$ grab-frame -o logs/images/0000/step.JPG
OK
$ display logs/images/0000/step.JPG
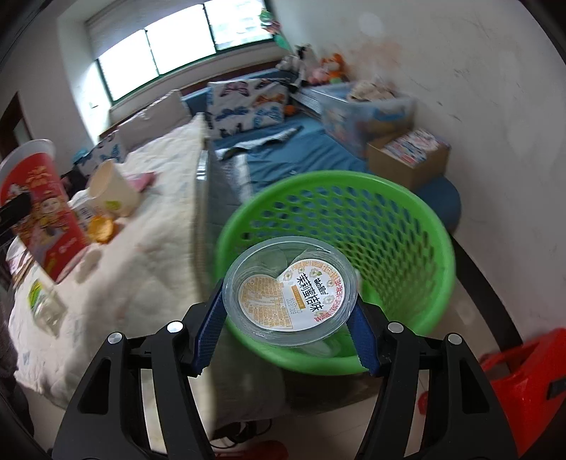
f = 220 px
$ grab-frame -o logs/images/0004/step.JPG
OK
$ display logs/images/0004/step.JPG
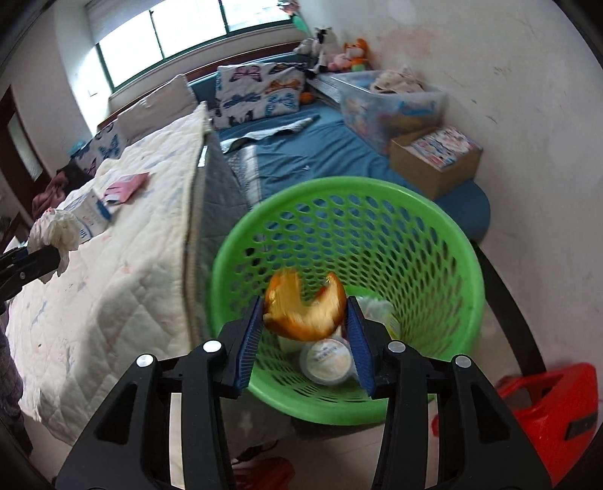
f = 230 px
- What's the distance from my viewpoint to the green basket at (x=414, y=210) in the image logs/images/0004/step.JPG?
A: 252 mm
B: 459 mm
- A: 252 mm
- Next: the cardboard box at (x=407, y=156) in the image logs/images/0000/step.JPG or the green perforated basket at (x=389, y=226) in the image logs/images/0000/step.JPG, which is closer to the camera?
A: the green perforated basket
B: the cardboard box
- A: the green perforated basket
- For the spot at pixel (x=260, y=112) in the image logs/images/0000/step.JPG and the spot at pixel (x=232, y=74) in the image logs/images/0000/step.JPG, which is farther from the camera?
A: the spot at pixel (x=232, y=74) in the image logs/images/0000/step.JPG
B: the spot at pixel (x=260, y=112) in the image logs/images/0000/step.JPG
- A: the spot at pixel (x=232, y=74) in the image logs/images/0000/step.JPG
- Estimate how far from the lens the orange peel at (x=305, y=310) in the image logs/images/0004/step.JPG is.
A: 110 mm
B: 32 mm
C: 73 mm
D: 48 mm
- A: 110 mm
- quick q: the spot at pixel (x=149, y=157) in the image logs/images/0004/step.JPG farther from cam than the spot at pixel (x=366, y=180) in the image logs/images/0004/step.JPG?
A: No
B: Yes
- B: Yes
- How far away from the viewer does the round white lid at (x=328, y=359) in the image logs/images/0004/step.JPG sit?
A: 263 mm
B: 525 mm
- A: 263 mm
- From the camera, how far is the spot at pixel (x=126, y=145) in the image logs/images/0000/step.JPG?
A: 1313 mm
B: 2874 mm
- A: 1313 mm
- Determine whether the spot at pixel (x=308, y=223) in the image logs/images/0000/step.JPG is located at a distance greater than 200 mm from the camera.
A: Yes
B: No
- A: Yes
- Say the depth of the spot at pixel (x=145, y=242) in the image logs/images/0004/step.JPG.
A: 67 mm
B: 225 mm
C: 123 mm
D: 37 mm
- B: 225 mm
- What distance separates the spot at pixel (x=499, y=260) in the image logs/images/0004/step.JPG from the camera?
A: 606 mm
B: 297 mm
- A: 606 mm
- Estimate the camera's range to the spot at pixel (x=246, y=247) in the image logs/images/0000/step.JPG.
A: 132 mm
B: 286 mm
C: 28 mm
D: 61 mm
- B: 286 mm
